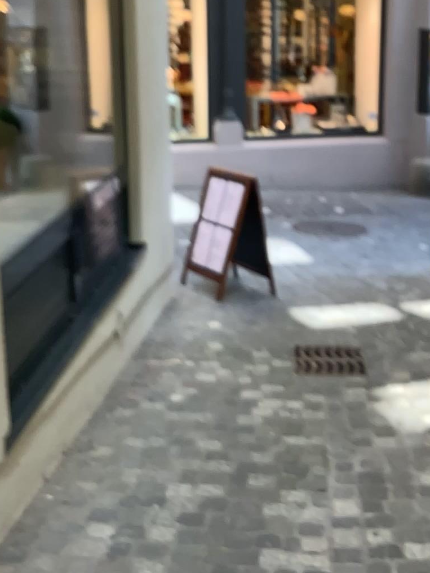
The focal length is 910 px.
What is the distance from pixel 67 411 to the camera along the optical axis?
370 cm

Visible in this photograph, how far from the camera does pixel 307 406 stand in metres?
4.10

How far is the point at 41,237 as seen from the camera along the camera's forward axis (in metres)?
3.75

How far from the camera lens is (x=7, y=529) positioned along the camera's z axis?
9.64 feet

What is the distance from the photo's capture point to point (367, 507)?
3.14 meters

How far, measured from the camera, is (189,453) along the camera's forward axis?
141 inches

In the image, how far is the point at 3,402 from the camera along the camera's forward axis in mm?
2870

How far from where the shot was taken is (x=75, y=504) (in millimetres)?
3164

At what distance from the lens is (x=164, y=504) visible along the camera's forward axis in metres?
3.17
